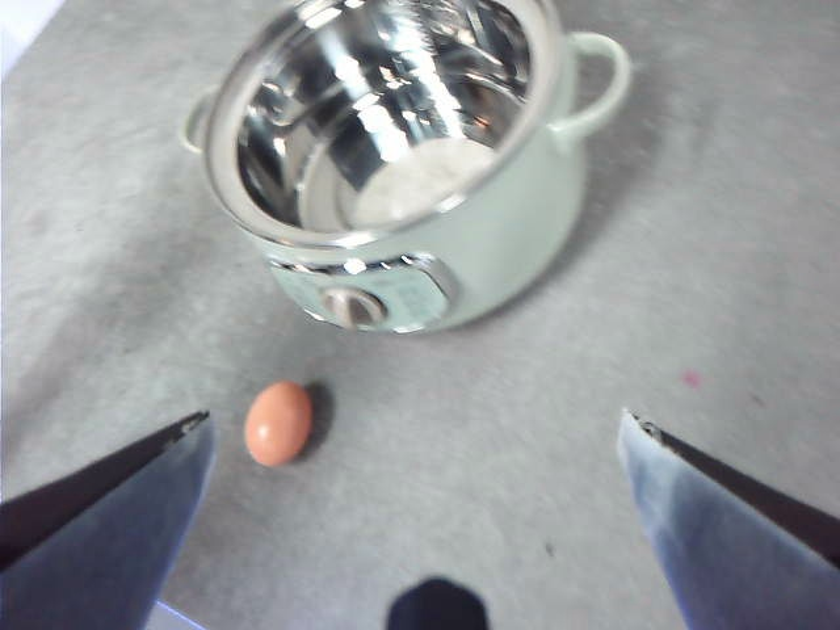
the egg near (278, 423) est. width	2 inches
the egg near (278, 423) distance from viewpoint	16 inches
